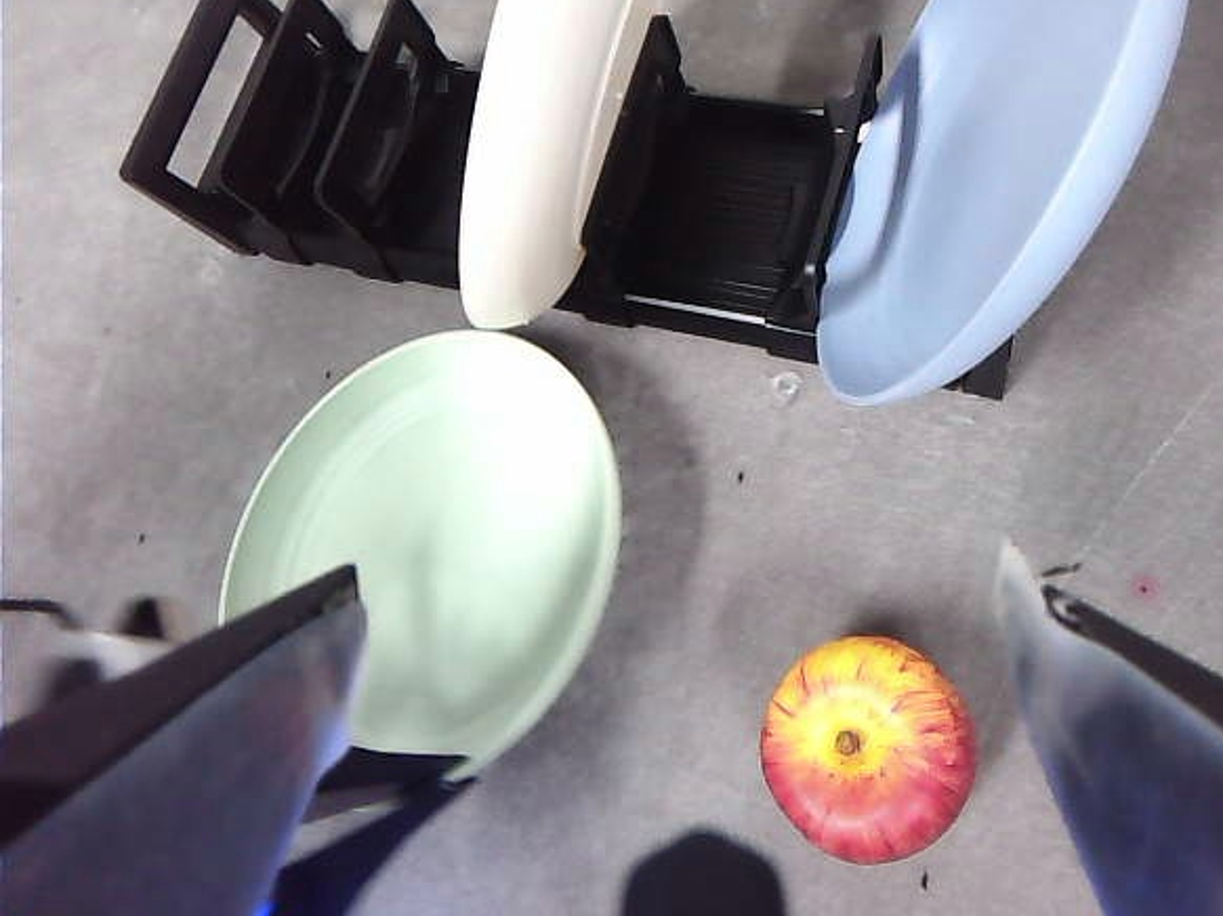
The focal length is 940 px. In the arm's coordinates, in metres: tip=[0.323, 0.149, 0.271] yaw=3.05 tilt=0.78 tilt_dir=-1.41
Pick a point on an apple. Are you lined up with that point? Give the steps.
Apple: pixel (866, 751)
Spot straight below the gripper: (823, 702)
Gap right in the image: about 0.013 m
Gap up in the image: about -0.015 m
Image right, in the arm's axes = (cos(yaw), sin(yaw)) = (cos(3.05), sin(3.05)) = (-0.996, 0.091)
Image up, in the arm's axes = (-sin(yaw), cos(yaw)) = (-0.091, -0.996)
Move = gap right * image right + gap up * image up = 0.013 * (-0.996, 0.091) + (-0.015) * (-0.091, -0.996) = (-0.012, 0.016) m
Goal = tip + move = (0.323, 0.149) + (-0.012, 0.016) = (0.311, 0.165) m
Length of the move = sqrt((-0.012)^2 + 0.016^2) = 0.02000 m
Lined up (within 0.02 m)? 0.02000 >= 0.02, so no
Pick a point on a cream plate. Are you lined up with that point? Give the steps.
Cream plate: pixel (551, 108)
Spot straight below the gripper: (823, 702)
Gap right in the image: about -0.063 m
Gap up in the image: about 0.159 m
Image right, in the arm's axes = (cos(yaw), sin(yaw)) = (cos(3.05), sin(3.05)) = (-0.996, 0.091)
Image up, in the arm's axes = (-sin(yaw), cos(yaw)) = (-0.091, -0.996)
Move = gap right * image right + gap up * image up = -0.063 * (-0.996, 0.091) + 0.159 * (-0.091, -0.996) = (0.048, -0.164) m
Goal = tip + move = (0.323, 0.149) + (0.048, -0.164) = (0.371, -0.015) m
Length of the move = sqrt(0.048^2 + (-0.164)^2) = 0.171 m
Lined up (within 0.02 m)? 0.171 >= 0.02, so no
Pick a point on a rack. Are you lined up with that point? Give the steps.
Rack: pixel (715, 183)
Spot straight below the gripper: (823, 702)
Gap right in the image: about -0.045 m
Gap up in the image: about 0.234 m
Image right, in the arm's axes = (cos(yaw), sin(yaw)) = (cos(3.05), sin(3.05)) = (-0.996, 0.091)
Image up, in the arm's axes = (-sin(yaw), cos(yaw)) = (-0.091, -0.996)
Move = gap right * image right + gap up * image up = -0.045 * (-0.996, 0.091) + 0.234 * (-0.091, -0.996) = (0.024, -0.237) m
Goal = tip + move = (0.323, 0.149) + (0.024, -0.237) = (0.347, -0.088) m
Length of the move = sqrt(0.024^2 + (-0.237)^2) = 0.238 m
Lined up (within 0.02 m)? 0.238 >= 0.02, so no
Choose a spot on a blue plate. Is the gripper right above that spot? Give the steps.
Blue plate: pixel (1009, 141)
Spot straight below the gripper: (823, 702)
Gap right in the image: about 0.072 m
Gap up in the image: about 0.173 m
Image right, in the arm's axes = (cos(yaw), sin(yaw)) = (cos(3.05), sin(3.05)) = (-0.996, 0.091)
Image up, in the arm's axes = (-sin(yaw), cos(yaw)) = (-0.091, -0.996)
Move = gap right * image right + gap up * image up = 0.072 * (-0.996, 0.091) + 0.173 * (-0.091, -0.996) = (-0.087, -0.166) m
Goal = tip + move = (0.323, 0.149) + (-0.087, -0.166) = (0.236, -0.017) m
Length of the move = sqrt((-0.087)^2 + (-0.166)^2) = 0.187 m
Lined up (within 0.02 m)? 0.187 >= 0.02, so no
